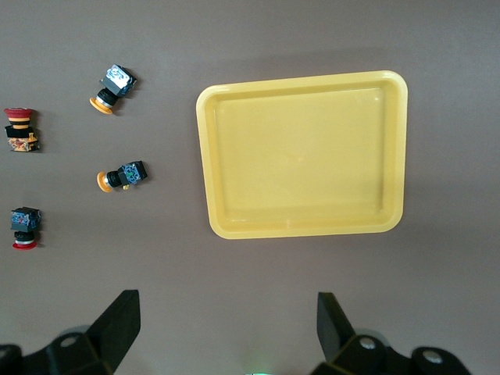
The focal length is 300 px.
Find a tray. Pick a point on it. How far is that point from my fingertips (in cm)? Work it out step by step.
Where the fingertips would meet: pixel (232, 298), depth: about 16.4 cm
Tray: pixel (302, 154), depth: about 52.5 cm
Forward = object depth - fingertip depth = 52.5 - 16.4 = 36.1 cm
Right of the fingertips: about 9.9 cm
Down from the fingertips: about -11.9 cm
Total distance = sqrt(forward^2 + right^2 + down^2) = sqrt(36.1^2 + 9.9^2 + (-11.9)^2) = 39.3 cm
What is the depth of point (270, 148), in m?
0.53
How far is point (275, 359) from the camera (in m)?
0.63
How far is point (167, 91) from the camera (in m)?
0.52
